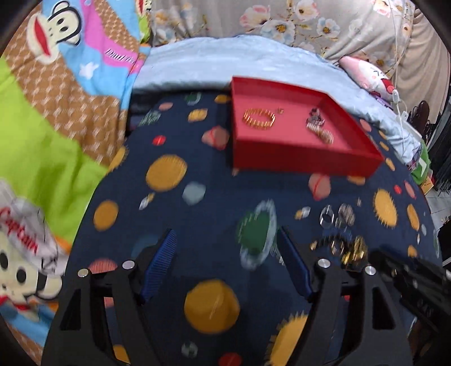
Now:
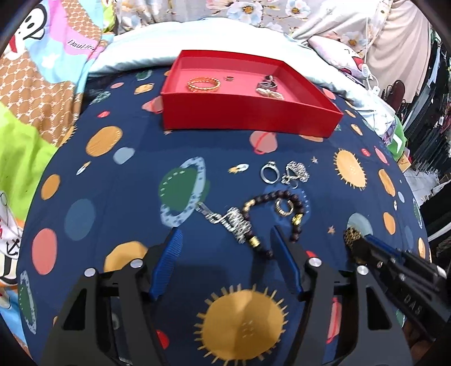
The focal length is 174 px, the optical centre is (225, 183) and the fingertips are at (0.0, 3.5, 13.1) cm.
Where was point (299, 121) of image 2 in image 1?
[348, 167]
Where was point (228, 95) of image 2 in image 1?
[293, 145]
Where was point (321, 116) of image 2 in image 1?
[366, 162]
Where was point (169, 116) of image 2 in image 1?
[241, 159]
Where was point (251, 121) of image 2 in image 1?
[310, 166]
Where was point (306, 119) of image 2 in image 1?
[354, 164]
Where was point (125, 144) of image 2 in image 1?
[192, 180]
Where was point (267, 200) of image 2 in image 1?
[324, 243]
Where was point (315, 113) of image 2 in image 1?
[362, 160]
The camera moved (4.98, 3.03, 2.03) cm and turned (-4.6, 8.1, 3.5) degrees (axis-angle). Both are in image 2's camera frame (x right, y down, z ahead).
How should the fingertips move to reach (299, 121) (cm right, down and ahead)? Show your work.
In image 1: (348, 167)
Lens distortion: too large to triangulate
Estimated depth ~ 20.3 cm
Right of the camera ~ 9.7 cm
Down from the camera ~ -8.1 cm
Offset = (right, down, depth) - fingertips = (9.7, -8.1, 20.3) - (0.0, 3.5, 13.1) = (9.7, -11.6, 7.2) cm
Would closing now pinch that exact spot? no
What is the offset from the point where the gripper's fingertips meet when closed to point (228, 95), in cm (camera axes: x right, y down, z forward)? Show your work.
In image 1: (293, 145)
Lens distortion: too large to triangulate
Estimated depth ~ 16.4 cm
Right of the camera ~ 0.3 cm
Down from the camera ~ -9.1 cm
Offset = (right, down, depth) - fingertips = (0.3, -9.1, 16.4) - (0.0, 3.5, 13.1) = (0.3, -12.6, 3.3) cm
Would closing now pinch that exact spot? no
